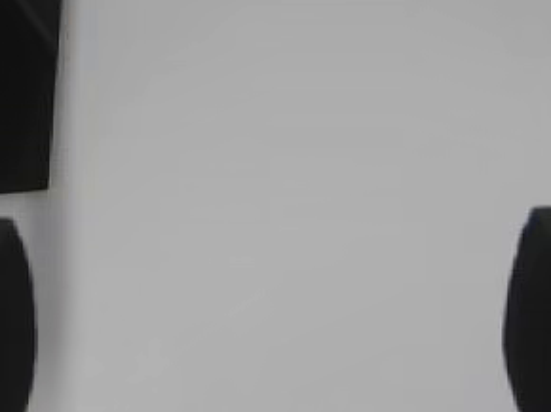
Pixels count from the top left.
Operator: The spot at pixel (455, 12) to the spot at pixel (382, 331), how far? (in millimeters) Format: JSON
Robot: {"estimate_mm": 175}
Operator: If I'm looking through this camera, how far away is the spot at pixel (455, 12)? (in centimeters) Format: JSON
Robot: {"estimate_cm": 45.8}
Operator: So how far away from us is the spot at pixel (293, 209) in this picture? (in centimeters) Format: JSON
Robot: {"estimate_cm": 40.1}
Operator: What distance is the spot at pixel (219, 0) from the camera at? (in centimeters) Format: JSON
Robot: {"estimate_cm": 46.4}
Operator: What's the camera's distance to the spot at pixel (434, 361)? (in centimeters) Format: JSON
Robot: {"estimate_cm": 36.6}
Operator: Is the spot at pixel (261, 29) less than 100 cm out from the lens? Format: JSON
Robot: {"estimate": true}
